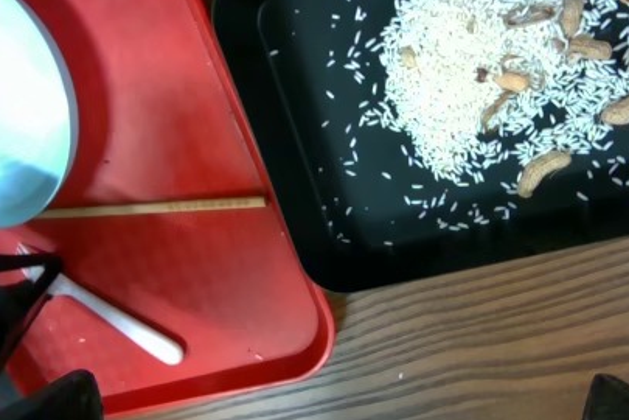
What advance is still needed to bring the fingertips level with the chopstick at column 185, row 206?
roughly 24.5cm

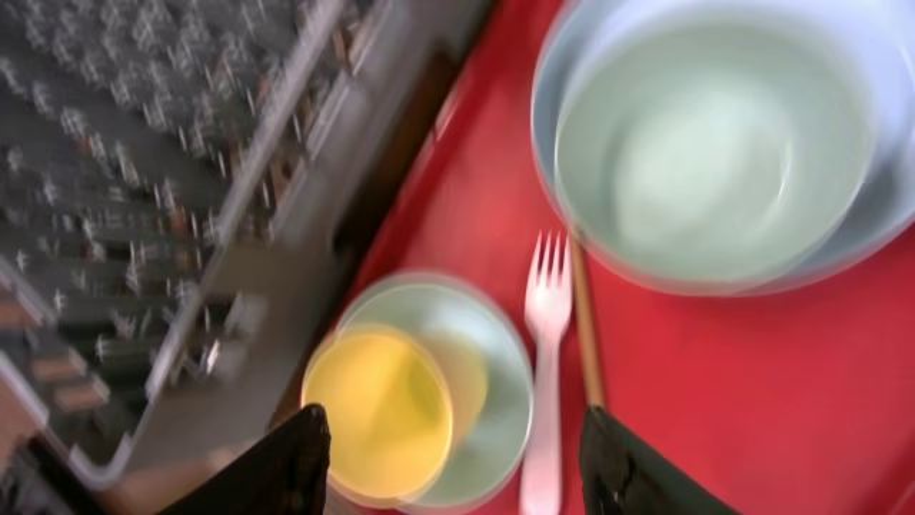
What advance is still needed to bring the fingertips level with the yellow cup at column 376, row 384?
roughly 9.7cm

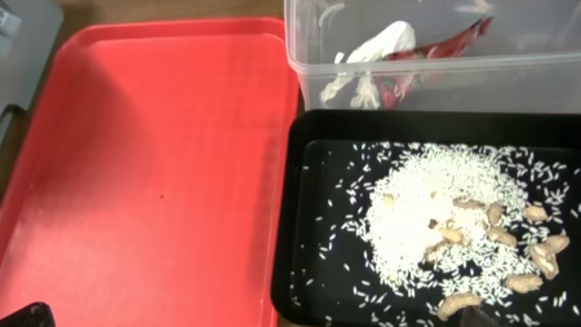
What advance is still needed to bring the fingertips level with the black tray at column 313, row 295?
roughly 20.5cm

